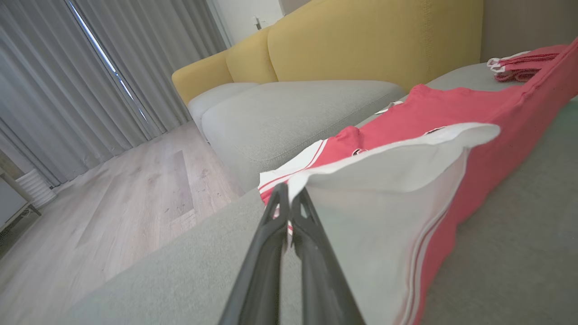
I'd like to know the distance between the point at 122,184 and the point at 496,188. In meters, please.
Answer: About 2.336 m apart.
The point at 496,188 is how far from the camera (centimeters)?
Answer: Around 20.4 cm.
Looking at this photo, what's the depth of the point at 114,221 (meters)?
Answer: The depth is 1.317 m.
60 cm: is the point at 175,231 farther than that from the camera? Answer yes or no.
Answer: yes
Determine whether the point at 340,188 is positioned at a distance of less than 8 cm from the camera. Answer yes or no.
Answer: no
